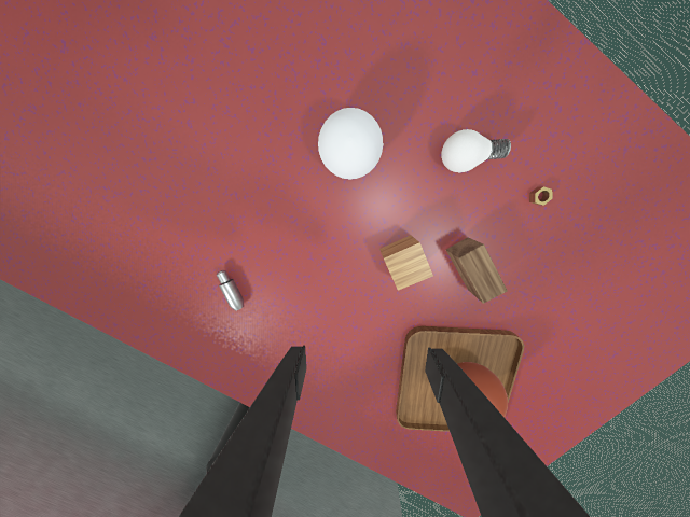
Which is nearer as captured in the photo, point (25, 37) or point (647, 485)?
point (25, 37)

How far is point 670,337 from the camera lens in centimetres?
28.7

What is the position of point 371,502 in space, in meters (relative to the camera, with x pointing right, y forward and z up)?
(0.056, 0.504, -0.517)

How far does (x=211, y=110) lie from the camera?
0.759 ft

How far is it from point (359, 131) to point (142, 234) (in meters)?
0.264

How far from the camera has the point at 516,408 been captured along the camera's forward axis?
325 millimetres

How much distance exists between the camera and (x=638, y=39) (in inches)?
34.13

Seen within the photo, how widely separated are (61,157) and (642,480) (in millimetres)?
2925

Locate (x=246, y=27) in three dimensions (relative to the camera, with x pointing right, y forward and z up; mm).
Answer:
(-88, 212, 205)

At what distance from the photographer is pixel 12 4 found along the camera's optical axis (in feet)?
0.696

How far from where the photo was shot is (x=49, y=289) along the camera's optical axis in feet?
0.963

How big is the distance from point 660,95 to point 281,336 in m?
1.601

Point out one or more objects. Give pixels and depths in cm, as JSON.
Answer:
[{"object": "nut", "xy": [544, 197], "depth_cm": 24.2}, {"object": "cube", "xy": [406, 262], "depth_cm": 23.1}, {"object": "block", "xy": [477, 269], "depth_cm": 23.4}, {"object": "ball", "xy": [350, 143], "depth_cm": 18.5}, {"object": "tray", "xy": [460, 347], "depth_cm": 29.6}, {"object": "plug", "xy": [230, 291], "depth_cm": 27.0}]

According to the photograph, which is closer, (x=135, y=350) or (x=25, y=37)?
(x=25, y=37)

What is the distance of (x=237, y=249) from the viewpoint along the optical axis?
0.890 feet

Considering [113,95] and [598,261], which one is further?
[598,261]

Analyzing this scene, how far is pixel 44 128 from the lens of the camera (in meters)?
0.241

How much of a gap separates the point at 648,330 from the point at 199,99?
559 millimetres
